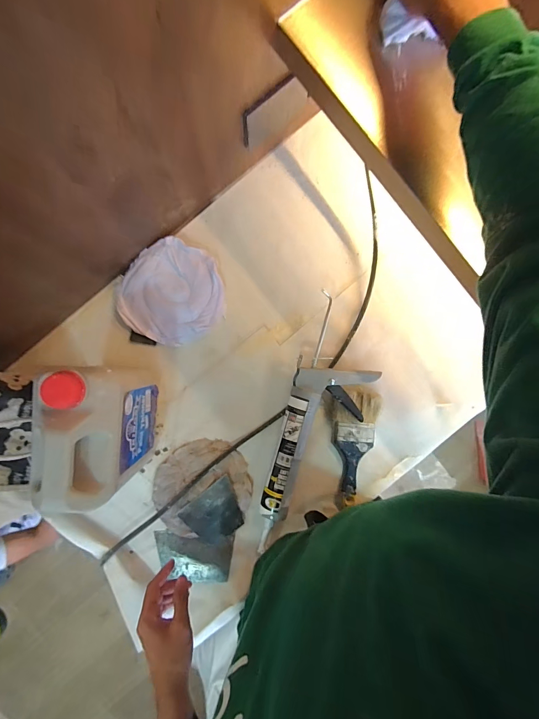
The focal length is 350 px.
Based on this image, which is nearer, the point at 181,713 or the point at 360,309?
the point at 181,713

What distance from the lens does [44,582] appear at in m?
1.241

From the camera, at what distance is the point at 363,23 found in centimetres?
40.7

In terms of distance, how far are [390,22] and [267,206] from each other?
285 mm

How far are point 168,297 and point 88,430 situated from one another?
0.906 ft

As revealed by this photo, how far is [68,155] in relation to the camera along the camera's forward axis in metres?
0.349

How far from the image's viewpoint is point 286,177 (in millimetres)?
631

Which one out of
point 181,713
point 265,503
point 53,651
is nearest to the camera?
point 181,713

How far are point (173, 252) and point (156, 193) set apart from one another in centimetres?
11.1

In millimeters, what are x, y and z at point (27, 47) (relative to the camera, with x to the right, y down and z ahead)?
(-177, -226, 260)

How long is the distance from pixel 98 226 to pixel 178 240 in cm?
15.5

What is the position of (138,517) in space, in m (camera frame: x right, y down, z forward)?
(-0.233, 0.282, 0.597)

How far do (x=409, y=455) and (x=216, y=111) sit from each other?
0.626 m

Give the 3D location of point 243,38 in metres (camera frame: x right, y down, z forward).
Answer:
(-0.028, -0.346, 0.392)

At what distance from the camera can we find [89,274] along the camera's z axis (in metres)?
0.556

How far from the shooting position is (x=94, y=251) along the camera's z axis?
0.514 meters

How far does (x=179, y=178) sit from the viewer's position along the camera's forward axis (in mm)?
517

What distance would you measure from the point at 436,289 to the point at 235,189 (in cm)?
39.8

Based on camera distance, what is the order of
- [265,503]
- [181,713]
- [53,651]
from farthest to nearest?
[53,651], [265,503], [181,713]

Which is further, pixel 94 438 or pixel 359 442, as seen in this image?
pixel 359 442

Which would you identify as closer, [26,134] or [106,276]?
[26,134]

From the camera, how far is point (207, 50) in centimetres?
37.0

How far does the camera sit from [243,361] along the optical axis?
63.1 centimetres
